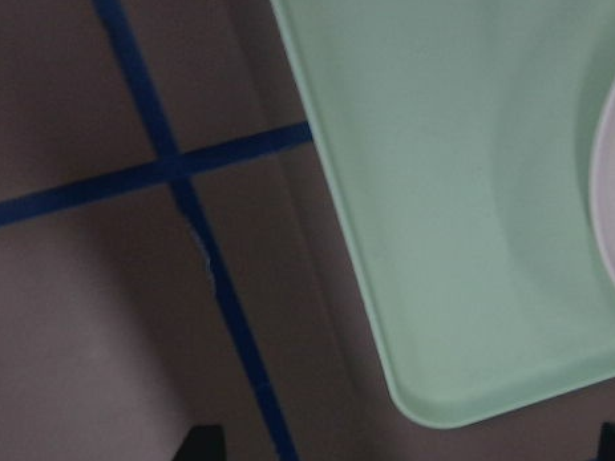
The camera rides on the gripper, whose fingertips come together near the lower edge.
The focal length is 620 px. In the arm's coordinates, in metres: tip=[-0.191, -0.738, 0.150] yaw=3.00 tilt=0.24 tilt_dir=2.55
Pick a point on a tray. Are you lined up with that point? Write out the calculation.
Tray: pixel (453, 89)
Spot straight below the gripper: (329, 278)
Offset right in the image ≈ 0.059 m
Offset up in the image ≈ 0.086 m
Image right, in the arm's axes = (cos(yaw), sin(yaw)) = (cos(3.00), sin(3.00)) = (-0.990, 0.141)
Image up, in the arm's axes = (-sin(yaw), cos(yaw)) = (-0.141, -0.990)
Move = offset right · image right + offset up · image up = 0.059 · (-0.990, 0.141) + 0.086 · (-0.141, -0.990) = (-0.071, -0.077) m
Target = tip + move = (-0.191, -0.738) + (-0.071, -0.077) = (-0.262, -0.815) m
Distance to move = √((-0.071)² + (-0.077)²) = 0.105 m
Lined up (within 0.02 m)? 0.105 ≥ 0.02, so no
